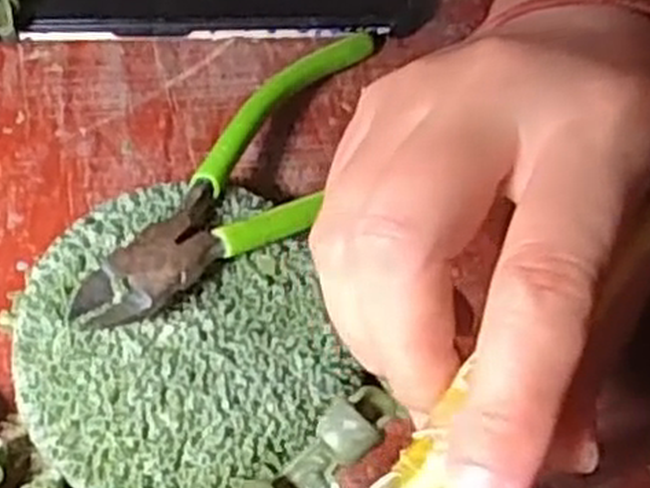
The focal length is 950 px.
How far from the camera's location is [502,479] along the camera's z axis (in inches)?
7.38

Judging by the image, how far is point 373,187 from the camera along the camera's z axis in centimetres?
20.6

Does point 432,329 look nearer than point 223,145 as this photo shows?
Yes

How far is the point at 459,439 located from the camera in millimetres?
191

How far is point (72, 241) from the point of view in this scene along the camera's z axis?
0.292 metres

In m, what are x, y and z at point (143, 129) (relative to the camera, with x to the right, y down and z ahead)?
(-0.066, -0.042, 0.337)

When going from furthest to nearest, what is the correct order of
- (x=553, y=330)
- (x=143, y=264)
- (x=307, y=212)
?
(x=307, y=212), (x=143, y=264), (x=553, y=330)

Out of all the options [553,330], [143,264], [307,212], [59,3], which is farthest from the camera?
[59,3]

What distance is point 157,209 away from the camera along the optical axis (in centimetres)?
29.9

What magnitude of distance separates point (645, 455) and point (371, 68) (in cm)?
16.0

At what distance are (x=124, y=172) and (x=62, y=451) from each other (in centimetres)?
10.5

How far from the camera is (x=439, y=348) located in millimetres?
206

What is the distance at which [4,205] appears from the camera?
0.316 m

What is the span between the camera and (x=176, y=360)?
0.901ft

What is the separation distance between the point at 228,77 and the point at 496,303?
0.632 ft

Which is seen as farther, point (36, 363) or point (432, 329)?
point (36, 363)

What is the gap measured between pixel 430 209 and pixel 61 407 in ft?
0.439

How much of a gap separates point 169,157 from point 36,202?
1.97 inches

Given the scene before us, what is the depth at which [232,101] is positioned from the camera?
34.8cm

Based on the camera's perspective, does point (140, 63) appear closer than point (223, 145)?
No

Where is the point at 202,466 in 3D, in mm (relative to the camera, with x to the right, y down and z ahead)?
(-35, 62, 265)

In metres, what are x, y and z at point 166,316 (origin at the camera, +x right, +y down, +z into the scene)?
(-0.047, 0.022, 0.280)
